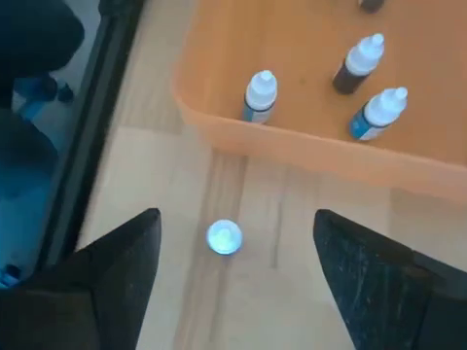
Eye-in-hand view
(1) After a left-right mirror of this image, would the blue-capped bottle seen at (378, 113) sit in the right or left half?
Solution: left
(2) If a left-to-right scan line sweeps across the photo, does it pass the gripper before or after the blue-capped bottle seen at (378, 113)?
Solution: before
